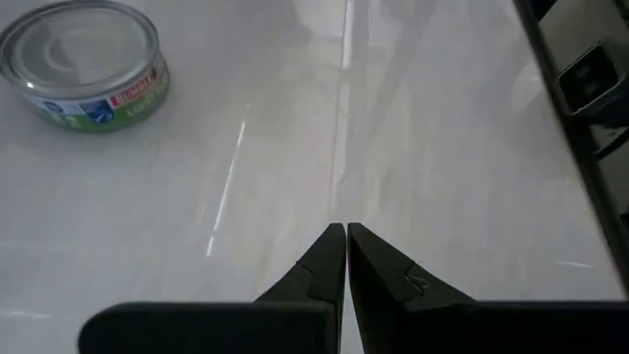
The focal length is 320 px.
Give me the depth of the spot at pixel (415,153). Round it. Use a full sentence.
In this image, the depth of the spot at pixel (415,153) is roughly 9 in.

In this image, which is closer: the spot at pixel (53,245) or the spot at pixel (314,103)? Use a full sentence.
Between the spot at pixel (314,103) and the spot at pixel (53,245), the nearer to the camera turns out to be the spot at pixel (53,245).

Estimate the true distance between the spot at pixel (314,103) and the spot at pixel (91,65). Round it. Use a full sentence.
The direct distance between the spot at pixel (314,103) and the spot at pixel (91,65) works out to 5 in.

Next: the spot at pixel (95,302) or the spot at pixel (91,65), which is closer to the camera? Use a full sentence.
Comparing the spot at pixel (95,302) and the spot at pixel (91,65), the smaller distance from the camera belongs to the spot at pixel (95,302).

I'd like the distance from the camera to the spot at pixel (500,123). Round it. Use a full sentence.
The distance between the camera and the spot at pixel (500,123) comes out to 10 in.

